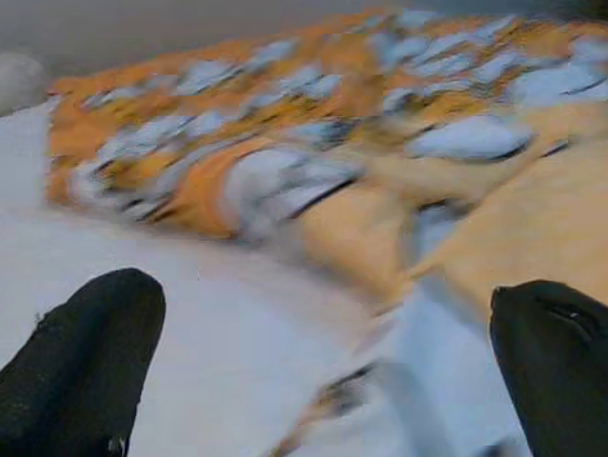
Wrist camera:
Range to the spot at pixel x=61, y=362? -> 2.6 inches
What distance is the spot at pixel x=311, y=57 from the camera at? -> 40.7 inches
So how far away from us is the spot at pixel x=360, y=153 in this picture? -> 18.4 inches
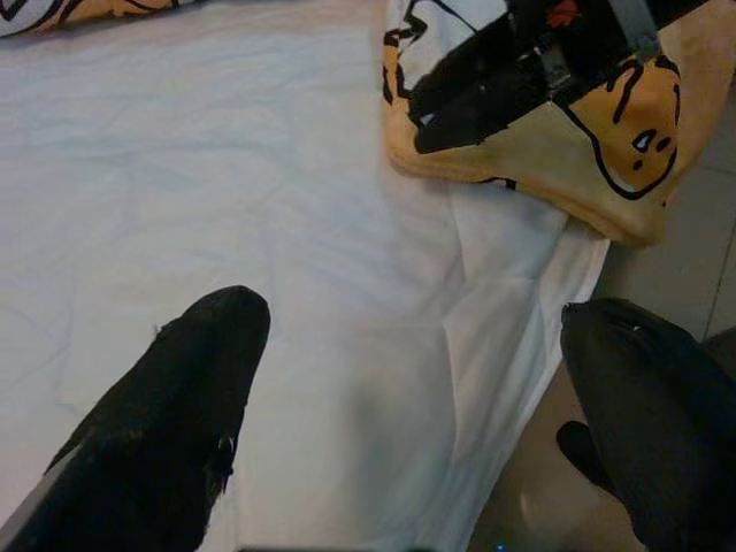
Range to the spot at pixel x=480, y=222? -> 11.8 inches
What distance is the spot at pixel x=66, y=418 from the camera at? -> 9.6 inches
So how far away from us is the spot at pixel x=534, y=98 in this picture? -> 8.2 inches
